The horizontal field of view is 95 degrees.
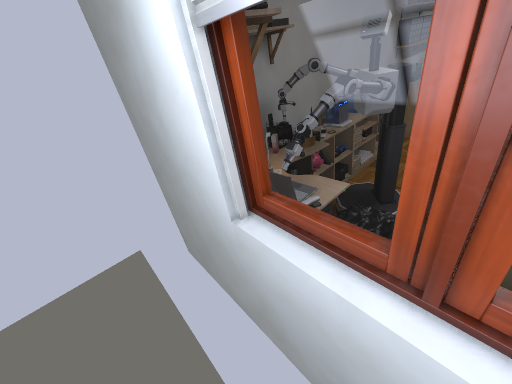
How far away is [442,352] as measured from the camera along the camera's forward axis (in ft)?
1.69

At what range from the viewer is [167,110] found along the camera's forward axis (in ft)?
3.32

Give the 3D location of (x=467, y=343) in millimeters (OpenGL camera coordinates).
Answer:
(474, -339, -520)

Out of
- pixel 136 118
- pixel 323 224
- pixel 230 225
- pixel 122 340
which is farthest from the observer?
pixel 122 340

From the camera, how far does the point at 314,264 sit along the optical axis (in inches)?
30.38

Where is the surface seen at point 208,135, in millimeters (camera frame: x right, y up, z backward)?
(-172, 205, -843)

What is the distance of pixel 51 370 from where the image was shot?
34.150ft

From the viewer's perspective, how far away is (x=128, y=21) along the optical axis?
89.8cm

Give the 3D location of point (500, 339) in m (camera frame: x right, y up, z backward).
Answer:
(0.514, -0.310, -0.488)

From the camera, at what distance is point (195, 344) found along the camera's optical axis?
10317 mm

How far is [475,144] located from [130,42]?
1204mm

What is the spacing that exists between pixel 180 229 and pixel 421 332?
1847 mm

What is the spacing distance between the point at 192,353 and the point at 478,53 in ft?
40.78

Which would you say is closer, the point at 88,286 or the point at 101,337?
the point at 101,337

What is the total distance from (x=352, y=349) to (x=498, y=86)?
0.78 metres

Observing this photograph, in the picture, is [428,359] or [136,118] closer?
[428,359]

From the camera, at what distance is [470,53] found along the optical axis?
14.15 inches

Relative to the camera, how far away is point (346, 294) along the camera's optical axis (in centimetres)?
66.5

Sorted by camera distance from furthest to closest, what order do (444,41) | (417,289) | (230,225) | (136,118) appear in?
1. (136,118)
2. (230,225)
3. (417,289)
4. (444,41)

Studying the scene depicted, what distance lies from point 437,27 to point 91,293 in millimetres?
17961

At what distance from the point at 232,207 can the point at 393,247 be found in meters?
0.63

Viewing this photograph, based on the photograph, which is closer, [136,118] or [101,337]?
[136,118]

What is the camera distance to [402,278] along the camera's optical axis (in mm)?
628
